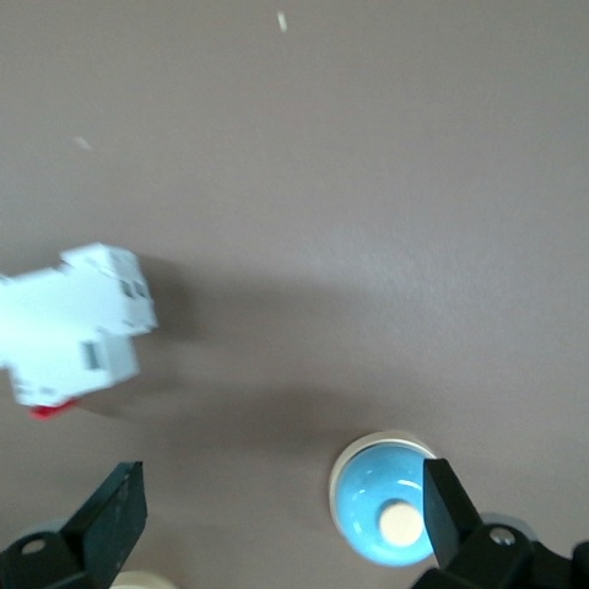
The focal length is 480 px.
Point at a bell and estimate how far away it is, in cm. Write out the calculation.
Pixel: (385, 515)
Edges: (380, 563), (382, 432)
Apparent size = √((382 − 380)² + (563 − 432)²) = 131 px
True size ≈ 6.2 cm
Distance = focal length × true size / apparent size = 480 × 6.2 / 131 = 22.7 cm
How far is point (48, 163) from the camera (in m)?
0.258
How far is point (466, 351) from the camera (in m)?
0.258
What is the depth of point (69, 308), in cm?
22.5
